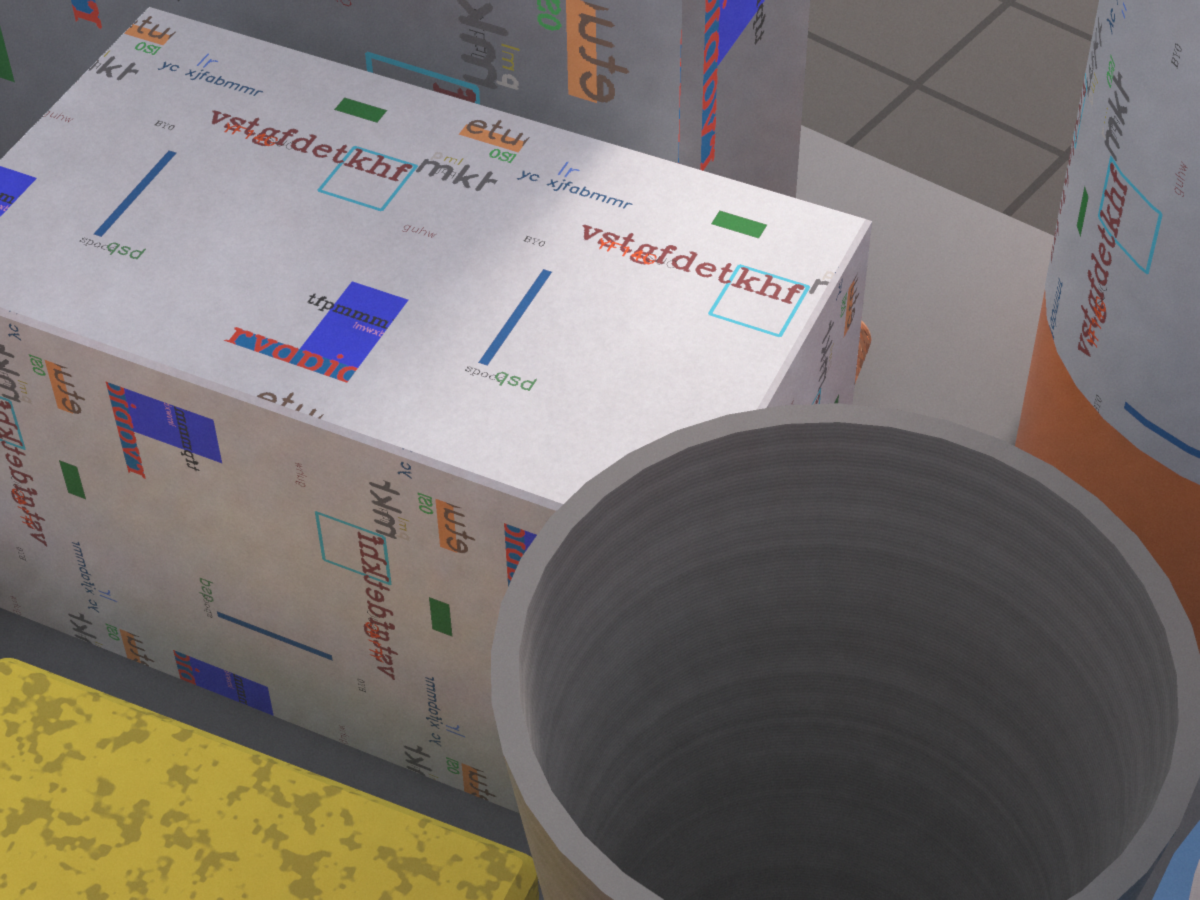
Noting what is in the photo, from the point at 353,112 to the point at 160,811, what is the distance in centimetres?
10.7

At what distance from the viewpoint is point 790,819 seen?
31.1cm

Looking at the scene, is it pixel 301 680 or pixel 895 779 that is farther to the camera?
pixel 301 680

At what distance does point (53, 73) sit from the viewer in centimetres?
41.5

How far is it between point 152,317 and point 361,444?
0.125 ft

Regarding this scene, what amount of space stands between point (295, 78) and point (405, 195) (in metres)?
0.03

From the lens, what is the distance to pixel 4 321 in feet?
1.02

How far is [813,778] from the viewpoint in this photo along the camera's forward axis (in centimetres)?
30.6

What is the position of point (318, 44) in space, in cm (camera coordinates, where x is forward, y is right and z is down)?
(37.7, -4.7, -6.8)

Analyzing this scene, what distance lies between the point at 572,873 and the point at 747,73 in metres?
0.18

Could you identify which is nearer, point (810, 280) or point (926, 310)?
point (810, 280)

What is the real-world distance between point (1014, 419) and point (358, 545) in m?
0.14

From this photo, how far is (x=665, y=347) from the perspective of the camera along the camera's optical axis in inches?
12.00

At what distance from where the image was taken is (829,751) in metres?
0.30

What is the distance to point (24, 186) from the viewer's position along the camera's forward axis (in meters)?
0.33

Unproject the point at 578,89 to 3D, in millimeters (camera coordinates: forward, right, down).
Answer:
(357, -3, -57)

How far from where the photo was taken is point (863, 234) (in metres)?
0.32

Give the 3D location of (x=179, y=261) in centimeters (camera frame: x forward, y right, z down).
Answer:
(31.7, -5.9, -2.7)

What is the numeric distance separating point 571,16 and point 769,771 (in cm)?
12.2

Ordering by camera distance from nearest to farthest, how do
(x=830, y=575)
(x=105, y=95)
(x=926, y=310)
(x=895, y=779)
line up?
(x=830, y=575) → (x=895, y=779) → (x=105, y=95) → (x=926, y=310)

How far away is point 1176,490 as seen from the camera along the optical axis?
13.42 inches

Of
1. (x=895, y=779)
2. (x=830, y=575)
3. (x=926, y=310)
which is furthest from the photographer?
(x=926, y=310)
